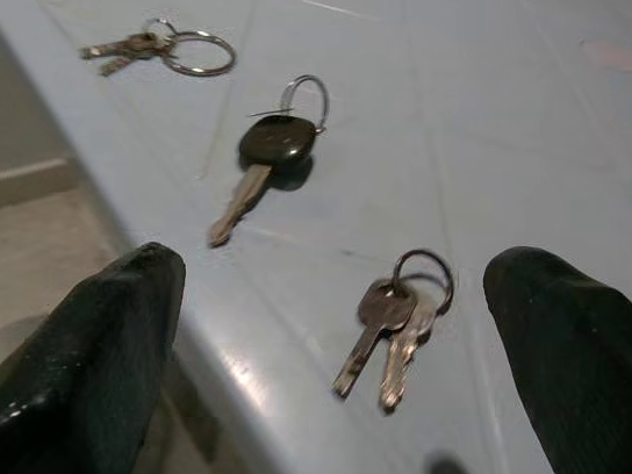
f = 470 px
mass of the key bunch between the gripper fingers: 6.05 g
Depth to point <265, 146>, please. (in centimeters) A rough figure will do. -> 20
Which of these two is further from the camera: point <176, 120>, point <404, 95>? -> point <404, 95>
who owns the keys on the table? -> Can't tell who owns them from a photo.
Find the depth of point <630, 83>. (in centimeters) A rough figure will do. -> 34
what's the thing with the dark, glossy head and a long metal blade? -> It's a key with a black head.
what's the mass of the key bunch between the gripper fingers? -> It's 6.05 g.
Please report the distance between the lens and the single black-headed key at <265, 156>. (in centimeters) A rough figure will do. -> 20
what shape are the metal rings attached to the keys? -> They're round, like thin circular loops.
